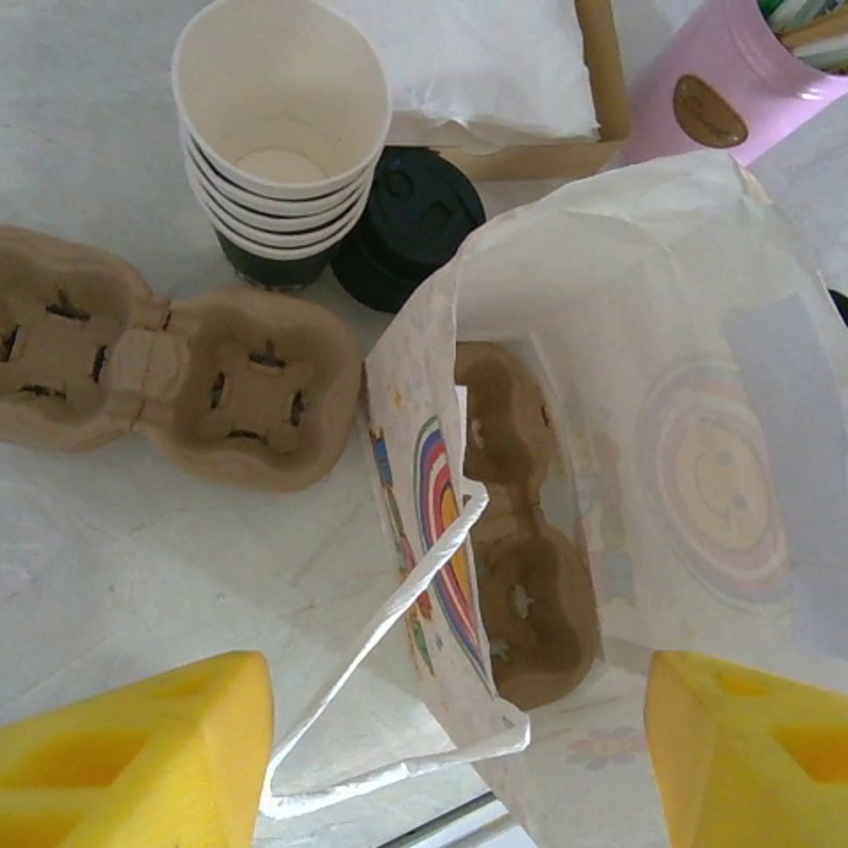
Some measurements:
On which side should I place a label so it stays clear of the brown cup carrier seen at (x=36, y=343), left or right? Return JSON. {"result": "right"}
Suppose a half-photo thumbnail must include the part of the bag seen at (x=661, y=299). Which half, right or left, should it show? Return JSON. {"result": "right"}
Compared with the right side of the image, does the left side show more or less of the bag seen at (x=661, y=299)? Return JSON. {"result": "less"}
